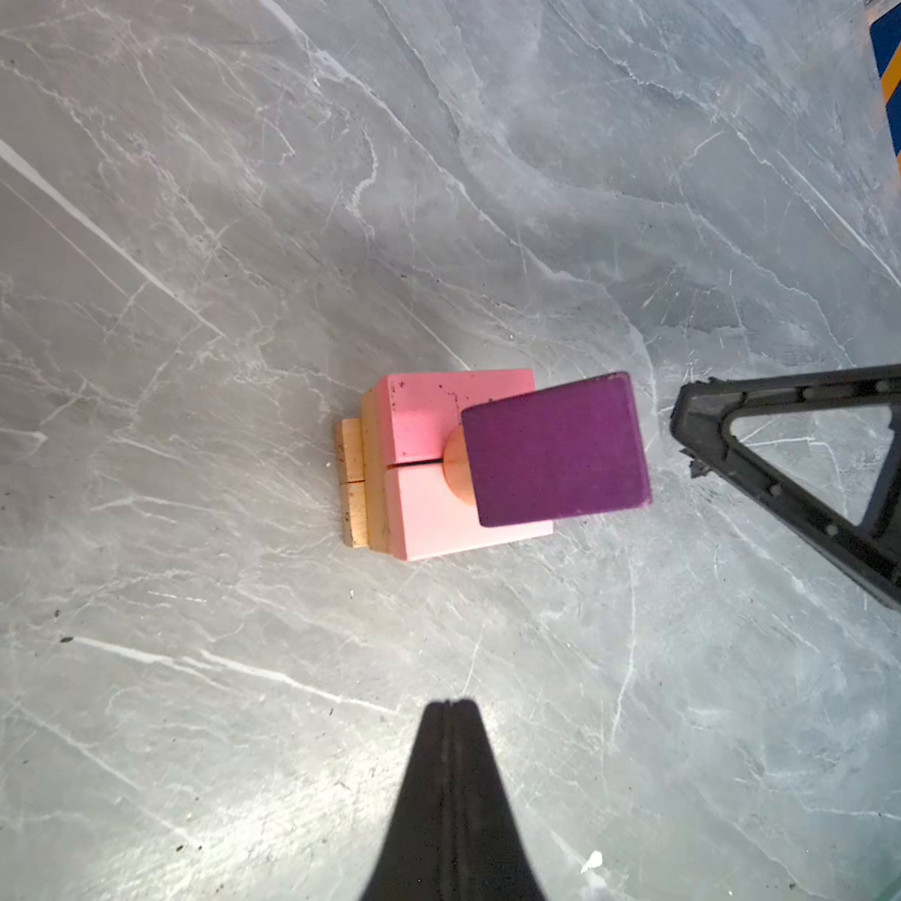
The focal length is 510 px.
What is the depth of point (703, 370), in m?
0.329
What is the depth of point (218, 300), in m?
0.207
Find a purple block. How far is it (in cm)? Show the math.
Position in the image: (552, 445)
Edges: (470, 468), (640, 437)
Apparent size = √((640 - 470)² + (468 - 437)²) = 173 px
True size ≈ 4.1 cm
Depth = focal length · true size / apparent size = 510 · 4.1 / 173 = 12.1 cm
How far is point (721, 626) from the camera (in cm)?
30.9
